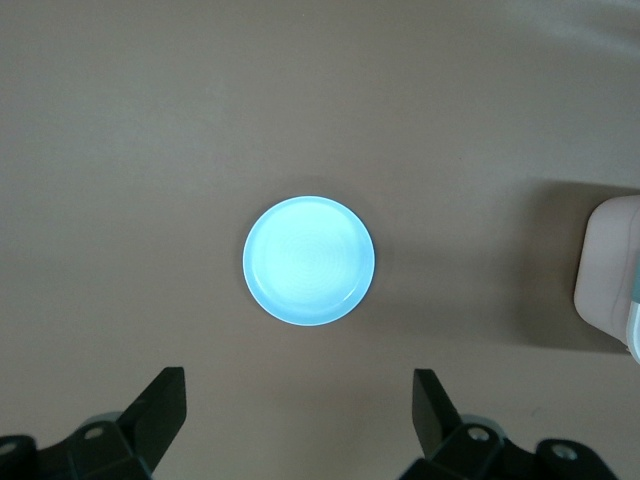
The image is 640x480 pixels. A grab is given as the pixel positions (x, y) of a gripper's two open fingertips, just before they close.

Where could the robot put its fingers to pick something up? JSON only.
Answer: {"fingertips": [[339, 282], [366, 303]]}

